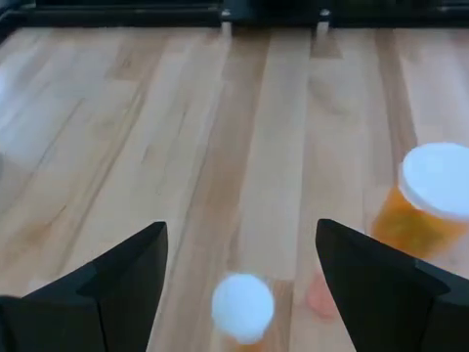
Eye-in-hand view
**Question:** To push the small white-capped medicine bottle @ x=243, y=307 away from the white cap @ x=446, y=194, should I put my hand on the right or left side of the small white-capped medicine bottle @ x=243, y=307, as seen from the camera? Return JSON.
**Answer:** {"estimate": "right"}

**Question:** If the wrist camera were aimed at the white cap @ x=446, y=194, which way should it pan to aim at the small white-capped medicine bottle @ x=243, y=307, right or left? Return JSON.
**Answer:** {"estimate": "left"}

